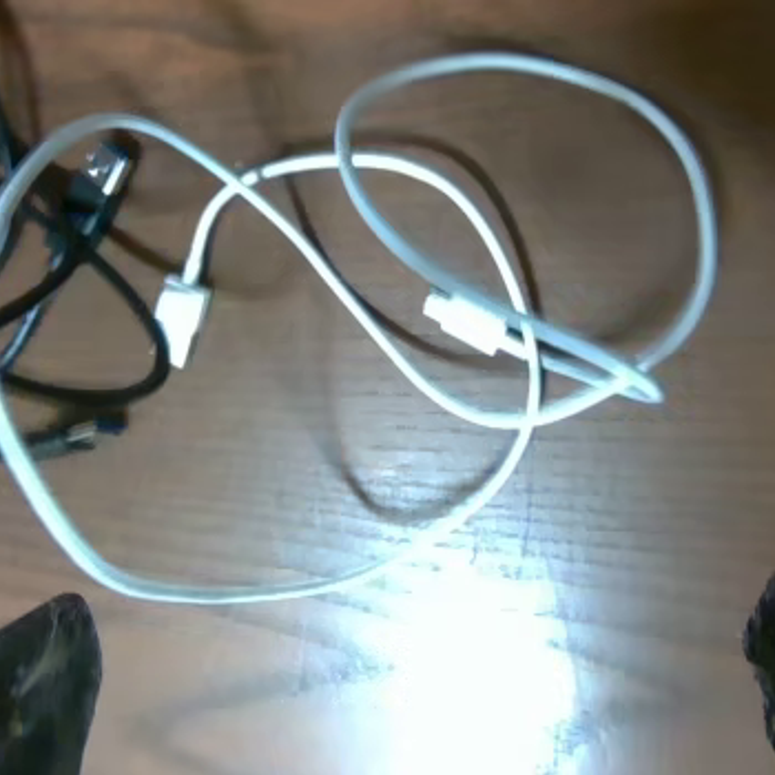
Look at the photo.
Prompt: Are my fingertips within 30cm of the white plug located at (182, 300)? Write 1 for yes and 0 for no.
Response: 1

